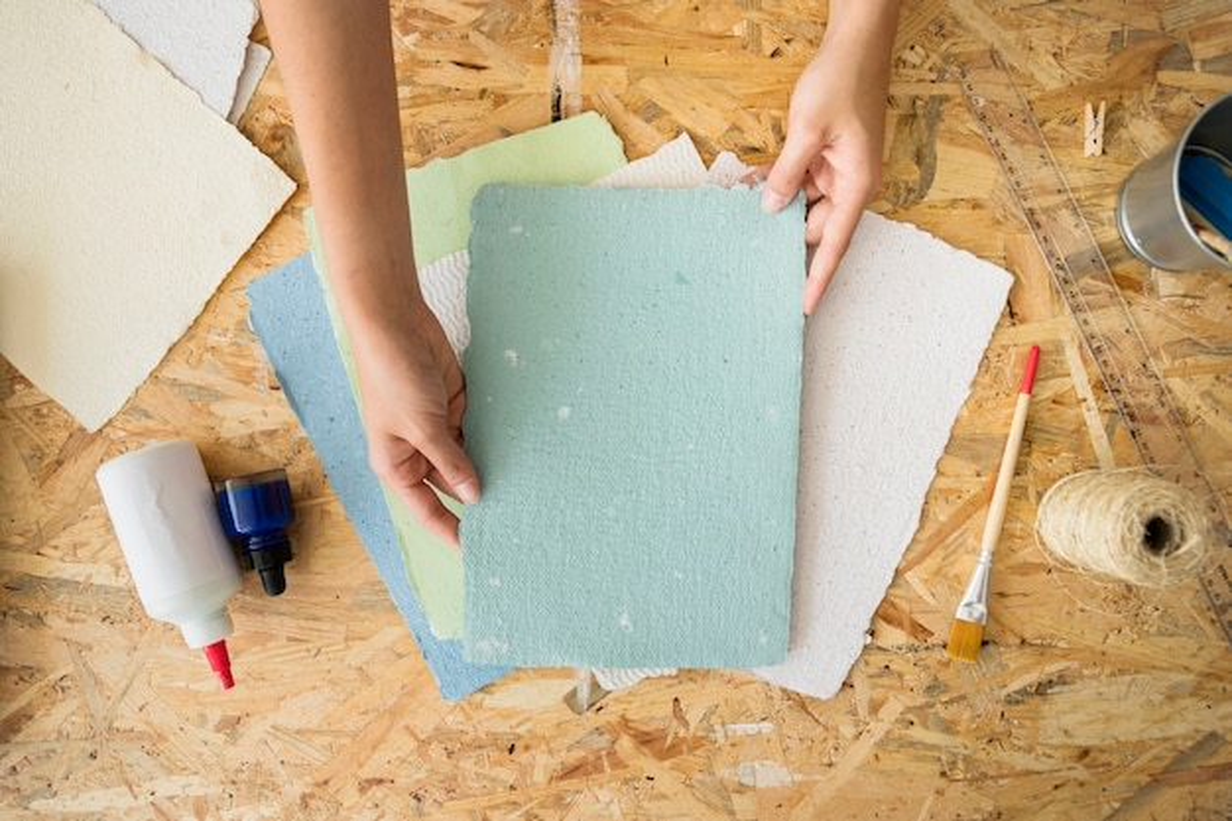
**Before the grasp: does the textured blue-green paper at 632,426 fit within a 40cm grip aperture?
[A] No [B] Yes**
B

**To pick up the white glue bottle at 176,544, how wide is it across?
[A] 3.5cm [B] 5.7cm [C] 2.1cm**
B

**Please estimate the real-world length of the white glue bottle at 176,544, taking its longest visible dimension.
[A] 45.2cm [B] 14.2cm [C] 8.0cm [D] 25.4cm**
B

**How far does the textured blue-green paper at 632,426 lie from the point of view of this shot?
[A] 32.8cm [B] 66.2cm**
B

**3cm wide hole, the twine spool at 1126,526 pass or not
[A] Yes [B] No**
B

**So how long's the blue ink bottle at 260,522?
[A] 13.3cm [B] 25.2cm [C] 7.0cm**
C

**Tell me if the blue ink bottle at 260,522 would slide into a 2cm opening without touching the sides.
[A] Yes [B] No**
B

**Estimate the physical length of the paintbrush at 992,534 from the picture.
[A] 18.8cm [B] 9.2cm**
A

